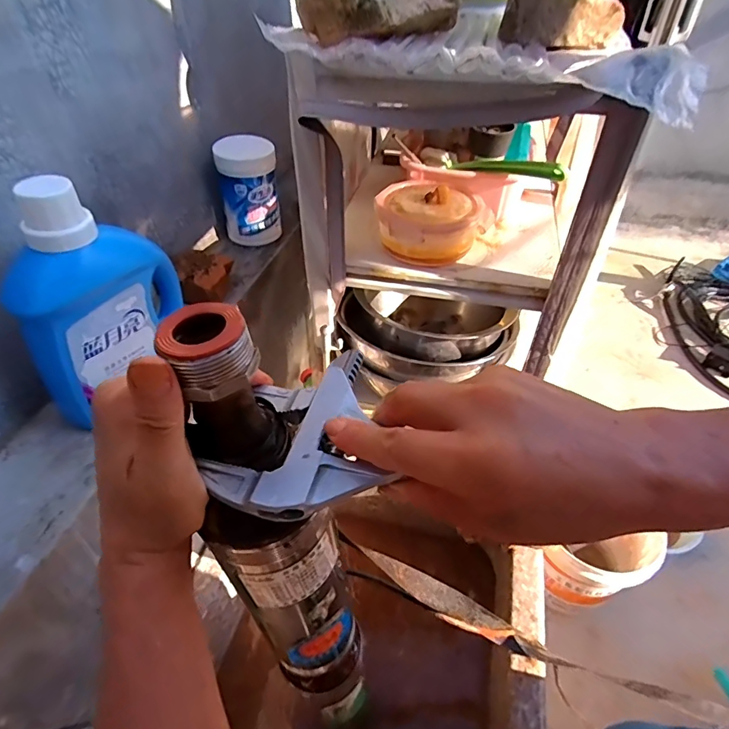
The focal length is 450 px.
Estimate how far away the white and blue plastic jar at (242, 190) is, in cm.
78.3
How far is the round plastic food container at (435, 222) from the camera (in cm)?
61.0
